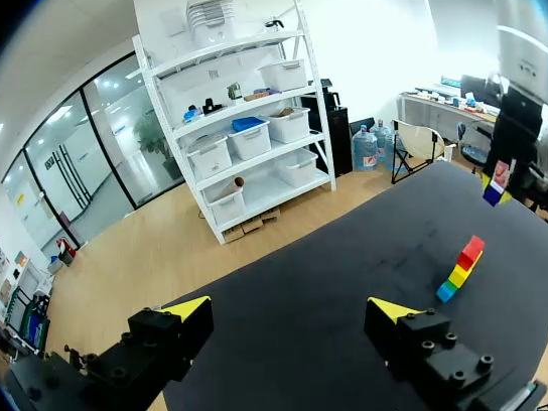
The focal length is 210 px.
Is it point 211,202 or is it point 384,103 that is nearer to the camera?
point 211,202

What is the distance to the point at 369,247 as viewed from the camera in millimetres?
454

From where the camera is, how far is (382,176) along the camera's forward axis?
192.4 centimetres

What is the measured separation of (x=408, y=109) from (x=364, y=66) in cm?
95.5

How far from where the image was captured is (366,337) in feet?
0.956

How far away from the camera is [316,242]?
0.510 m

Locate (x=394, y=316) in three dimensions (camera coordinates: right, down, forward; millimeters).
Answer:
(52, 47, 71)

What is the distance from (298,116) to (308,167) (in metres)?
0.453

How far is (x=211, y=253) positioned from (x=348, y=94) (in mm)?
2177

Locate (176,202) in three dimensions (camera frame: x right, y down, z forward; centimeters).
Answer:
(-122.3, -4.9, 247.7)

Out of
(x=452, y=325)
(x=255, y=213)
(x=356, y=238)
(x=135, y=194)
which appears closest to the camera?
(x=452, y=325)

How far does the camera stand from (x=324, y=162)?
1.964 m

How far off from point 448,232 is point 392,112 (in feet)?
8.679

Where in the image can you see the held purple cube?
(497, 183)

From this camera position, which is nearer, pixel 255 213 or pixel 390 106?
pixel 255 213

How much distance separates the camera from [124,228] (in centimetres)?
237.7

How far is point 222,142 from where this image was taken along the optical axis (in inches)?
53.10

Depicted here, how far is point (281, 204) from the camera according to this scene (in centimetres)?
192.6
